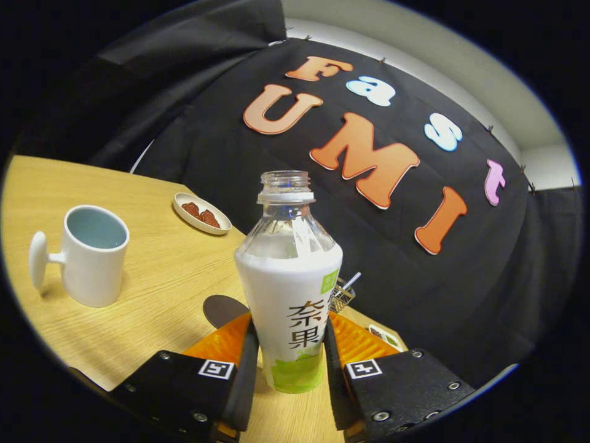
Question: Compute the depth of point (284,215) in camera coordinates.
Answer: around 92 mm

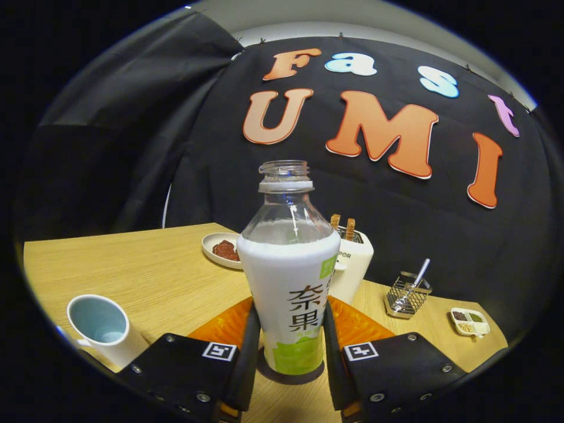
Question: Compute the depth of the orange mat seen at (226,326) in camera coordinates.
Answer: around 91 mm

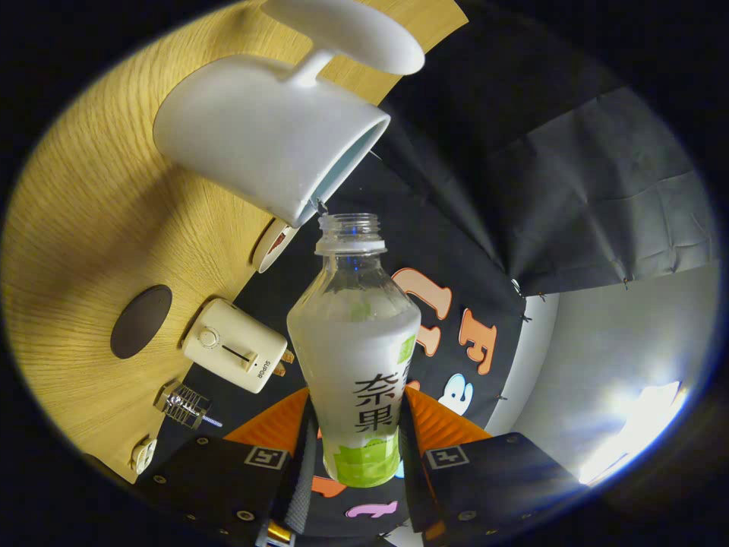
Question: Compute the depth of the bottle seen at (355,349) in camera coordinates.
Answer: around 81 mm

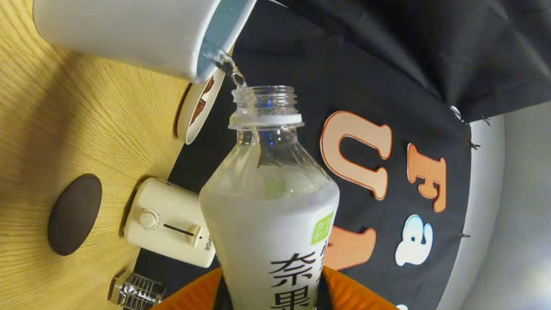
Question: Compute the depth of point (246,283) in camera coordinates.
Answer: around 94 mm

